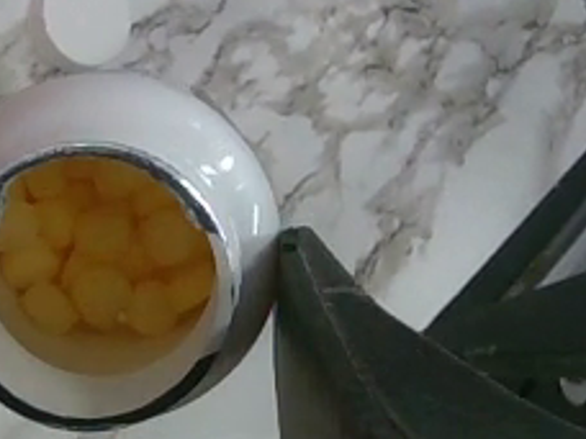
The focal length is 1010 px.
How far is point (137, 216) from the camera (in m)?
0.142
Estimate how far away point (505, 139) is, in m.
0.534
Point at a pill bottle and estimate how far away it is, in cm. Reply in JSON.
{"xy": [101, 198], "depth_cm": 14.3}
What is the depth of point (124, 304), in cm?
14.3
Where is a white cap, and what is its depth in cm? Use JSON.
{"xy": [78, 14], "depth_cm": 39.0}
